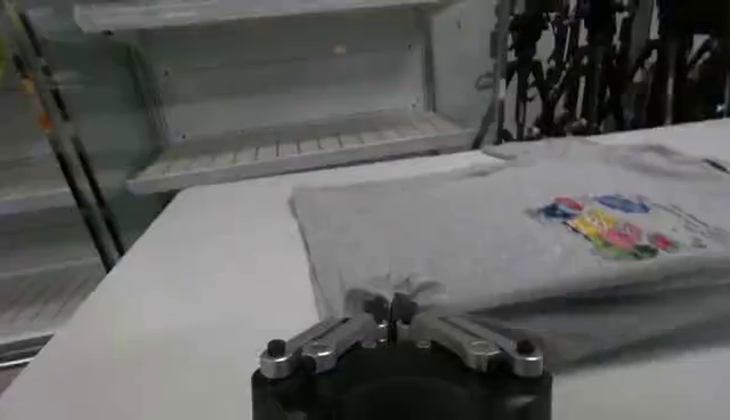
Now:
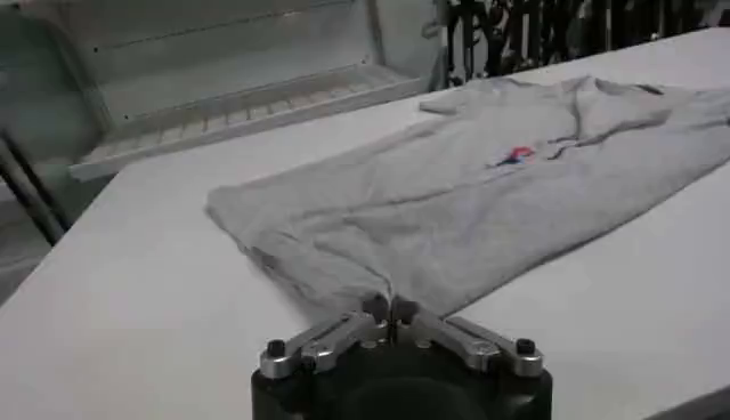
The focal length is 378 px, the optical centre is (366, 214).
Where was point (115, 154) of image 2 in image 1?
[171, 173]
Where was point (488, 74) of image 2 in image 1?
[540, 130]
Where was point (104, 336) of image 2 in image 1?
[153, 377]
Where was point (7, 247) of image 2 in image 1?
[57, 245]
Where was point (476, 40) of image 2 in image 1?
[531, 96]
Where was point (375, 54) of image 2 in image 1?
[426, 99]
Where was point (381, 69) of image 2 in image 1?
[431, 115]
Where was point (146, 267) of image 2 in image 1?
[198, 304]
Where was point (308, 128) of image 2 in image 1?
[362, 172]
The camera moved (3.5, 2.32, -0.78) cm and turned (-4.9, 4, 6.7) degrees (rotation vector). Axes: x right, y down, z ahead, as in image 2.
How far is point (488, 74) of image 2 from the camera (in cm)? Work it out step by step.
Match in image 1: (540, 130)
Lens distortion: small
With the camera's turn undone = (540, 130) rotated by (4.9, -4, -6.7) degrees = (500, 80)
Shift in x = 500 - 488 = 12 px
Pixels from centre = 500 - 366 = 134 px
Depth = (focal length * move right - pixels from centre * move ahead) / shift = (378 * 3.5 - 134 * (-0.78)) / 12 = (1323 - (-104.52)) / 12 = 1427.52 / 12 = 119.0 cm
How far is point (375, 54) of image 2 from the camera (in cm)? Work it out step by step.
Match in image 1: (426, 99)
Lens distortion: small
With the camera's turn undone = (426, 99) rotated by (4.9, -4, -6.7) degrees = (385, 59)
Shift in x = 385 - 375 = 10 px
Pixels from centre = 385 - 366 = 19 px
Depth = (focal length * move right - pixels from centre * move ahead) / shift = (378 * 3.5 - 19 * (-0.78)) / 10 = (1323 - (-14.82)) / 10 = 1337.82 / 10 = 133.8 cm
